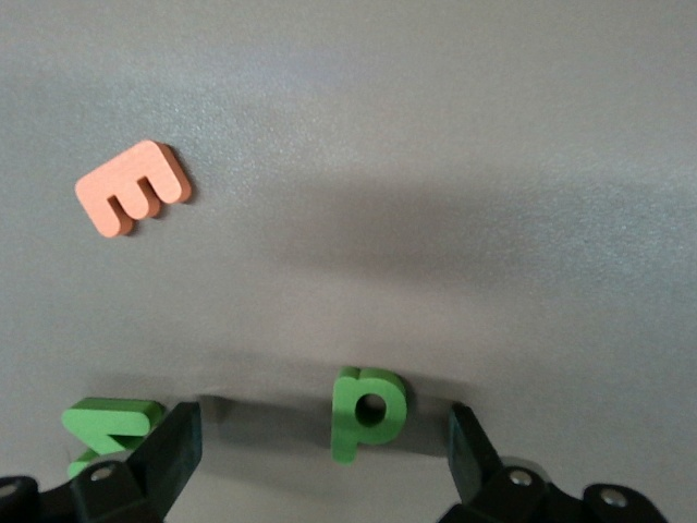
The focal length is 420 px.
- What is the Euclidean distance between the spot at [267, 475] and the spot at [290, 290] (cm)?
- The distance is about 7.1 centimeters.
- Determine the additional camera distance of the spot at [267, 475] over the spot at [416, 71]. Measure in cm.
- Depth difference is 2.9 centimeters.
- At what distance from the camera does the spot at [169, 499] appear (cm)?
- Looks like 12.5 centimeters.
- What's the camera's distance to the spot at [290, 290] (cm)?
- 14.1 centimeters.
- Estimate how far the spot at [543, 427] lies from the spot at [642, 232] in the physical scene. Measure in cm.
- About 7.2 centimeters apart.
